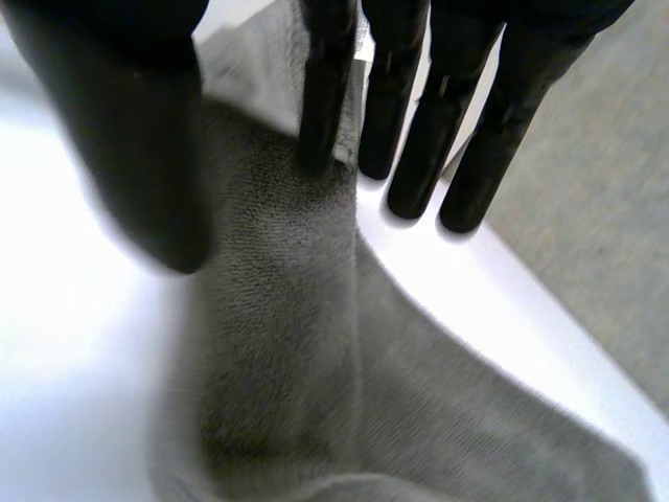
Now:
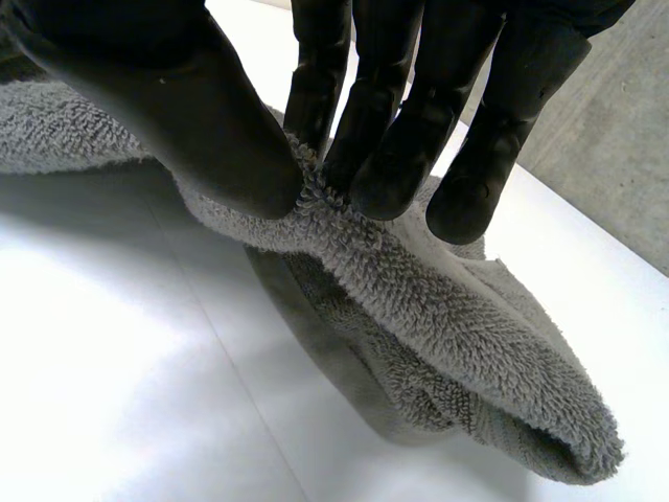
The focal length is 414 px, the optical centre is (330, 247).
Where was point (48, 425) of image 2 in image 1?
out of view
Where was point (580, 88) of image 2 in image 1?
out of view
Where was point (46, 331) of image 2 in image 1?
out of view
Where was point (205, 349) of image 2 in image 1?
out of view
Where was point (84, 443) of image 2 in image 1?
out of view
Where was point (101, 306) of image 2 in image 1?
out of view
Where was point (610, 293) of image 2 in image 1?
out of view
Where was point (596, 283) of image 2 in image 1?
out of view
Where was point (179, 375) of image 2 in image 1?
out of view
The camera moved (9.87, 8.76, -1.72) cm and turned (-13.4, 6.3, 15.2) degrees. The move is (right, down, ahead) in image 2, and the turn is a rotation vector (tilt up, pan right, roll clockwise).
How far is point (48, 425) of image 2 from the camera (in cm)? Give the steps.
Match in image 1: out of view, so can't triangulate
Depth by eye ≈ 14.7 cm
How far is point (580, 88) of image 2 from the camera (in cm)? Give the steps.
Match in image 1: out of view, so can't triangulate
Depth by eye ≈ 53.8 cm
